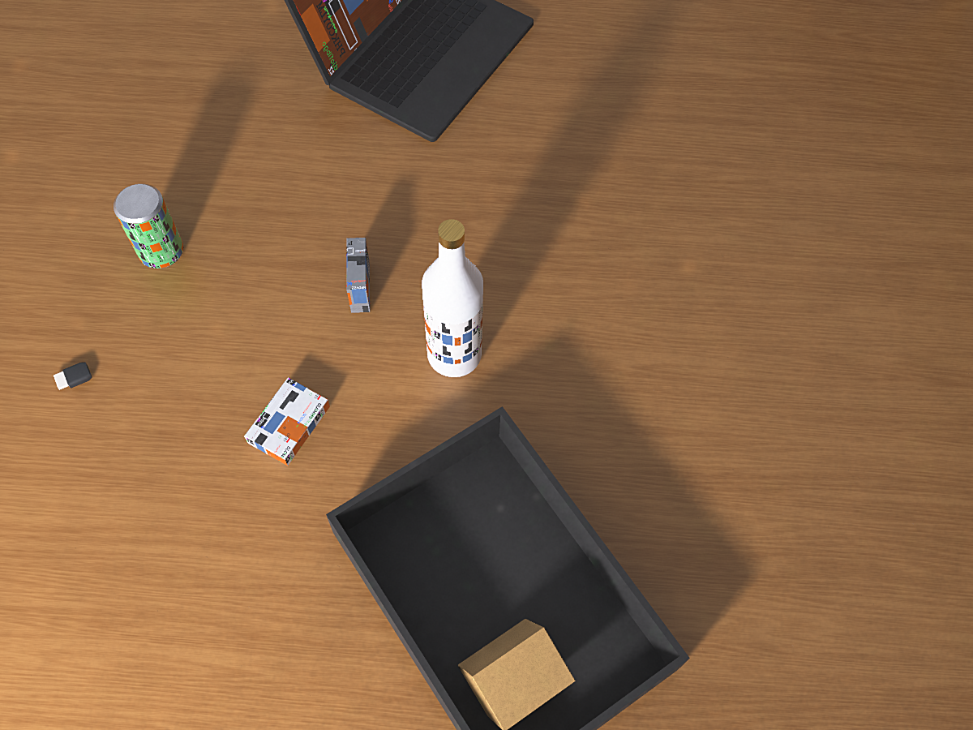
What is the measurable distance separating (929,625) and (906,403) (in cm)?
30.4

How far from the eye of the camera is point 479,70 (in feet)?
5.362

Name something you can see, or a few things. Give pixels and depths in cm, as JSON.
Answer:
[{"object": "box", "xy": [516, 673], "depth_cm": 113.4}, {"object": "laptop", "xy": [409, 53], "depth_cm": 164.8}]

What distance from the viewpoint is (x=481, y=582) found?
4.156ft

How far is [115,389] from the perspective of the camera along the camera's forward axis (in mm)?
1382

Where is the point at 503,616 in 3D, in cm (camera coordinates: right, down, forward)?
(2.2, 31.1, 124.8)

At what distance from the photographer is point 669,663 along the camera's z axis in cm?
121.1

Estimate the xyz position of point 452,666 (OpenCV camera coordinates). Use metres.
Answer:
(-0.042, 0.363, 1.220)

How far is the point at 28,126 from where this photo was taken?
5.194ft

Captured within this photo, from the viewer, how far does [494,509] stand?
1.310m

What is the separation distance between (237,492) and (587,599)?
18.56 inches

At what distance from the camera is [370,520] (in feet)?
4.268

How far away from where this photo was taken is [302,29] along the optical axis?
1539 millimetres

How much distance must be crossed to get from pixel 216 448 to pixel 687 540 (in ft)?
2.066

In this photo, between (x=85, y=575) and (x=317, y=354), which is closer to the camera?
(x=85, y=575)

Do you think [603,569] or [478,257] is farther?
[478,257]

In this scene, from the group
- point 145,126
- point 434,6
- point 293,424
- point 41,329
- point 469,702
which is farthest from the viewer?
point 434,6

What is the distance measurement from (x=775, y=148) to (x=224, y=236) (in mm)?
861
